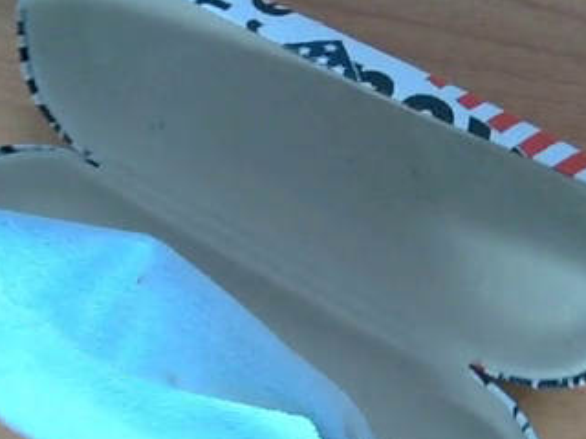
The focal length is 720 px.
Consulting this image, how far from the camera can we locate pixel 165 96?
0.609 feet

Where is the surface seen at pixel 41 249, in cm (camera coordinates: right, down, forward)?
(-3.8, 0.5, 11.2)

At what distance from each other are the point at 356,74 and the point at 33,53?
91mm

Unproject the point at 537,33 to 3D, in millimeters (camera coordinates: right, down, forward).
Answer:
(61, -46, 176)

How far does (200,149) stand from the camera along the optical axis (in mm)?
186

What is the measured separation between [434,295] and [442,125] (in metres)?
0.04

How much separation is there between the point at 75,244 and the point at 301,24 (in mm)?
66

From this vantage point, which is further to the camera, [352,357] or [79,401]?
[352,357]

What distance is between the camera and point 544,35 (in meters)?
0.18

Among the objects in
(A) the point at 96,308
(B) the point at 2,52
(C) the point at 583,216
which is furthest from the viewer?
(B) the point at 2,52

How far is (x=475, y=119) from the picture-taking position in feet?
0.44

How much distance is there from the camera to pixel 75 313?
106 mm

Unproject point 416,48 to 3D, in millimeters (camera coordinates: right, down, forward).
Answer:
(32, -44, 184)

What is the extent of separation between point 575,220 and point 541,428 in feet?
0.19

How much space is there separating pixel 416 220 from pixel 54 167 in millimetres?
96

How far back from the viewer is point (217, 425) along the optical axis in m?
0.12

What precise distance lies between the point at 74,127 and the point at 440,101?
0.336ft

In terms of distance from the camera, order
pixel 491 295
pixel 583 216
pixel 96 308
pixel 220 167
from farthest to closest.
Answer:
pixel 220 167, pixel 491 295, pixel 583 216, pixel 96 308

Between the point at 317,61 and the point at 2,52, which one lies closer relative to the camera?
the point at 317,61

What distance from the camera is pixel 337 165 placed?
0.17m

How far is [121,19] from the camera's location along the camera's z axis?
17.3 cm

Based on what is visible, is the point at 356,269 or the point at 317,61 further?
the point at 356,269

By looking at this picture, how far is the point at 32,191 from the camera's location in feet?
0.62
